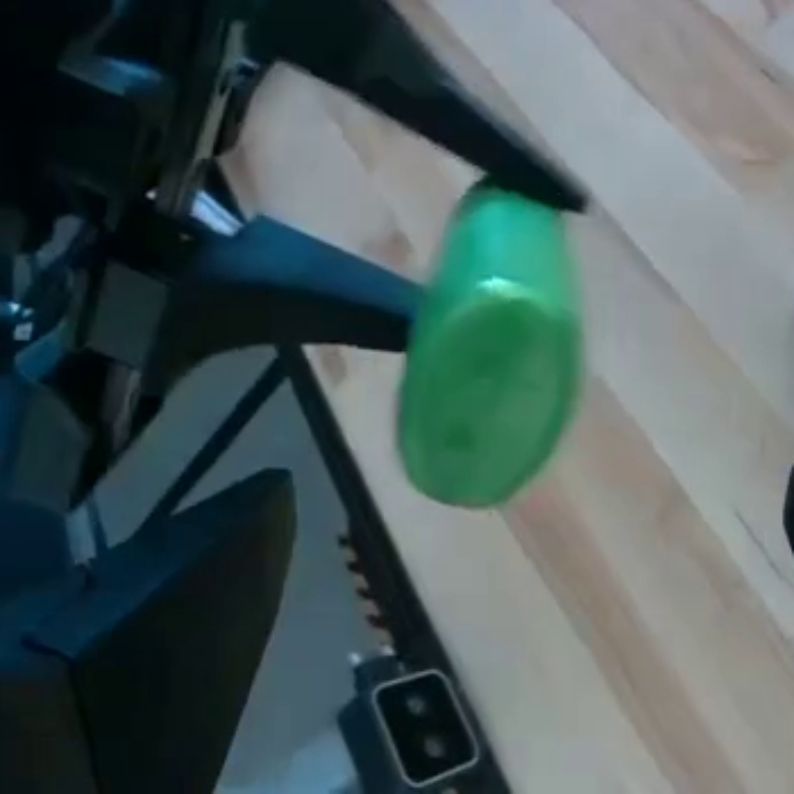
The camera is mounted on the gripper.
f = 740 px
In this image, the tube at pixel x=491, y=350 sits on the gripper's left.
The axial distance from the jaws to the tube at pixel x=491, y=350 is 6mm.
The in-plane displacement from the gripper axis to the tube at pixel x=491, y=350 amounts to 10mm left and 23mm up.
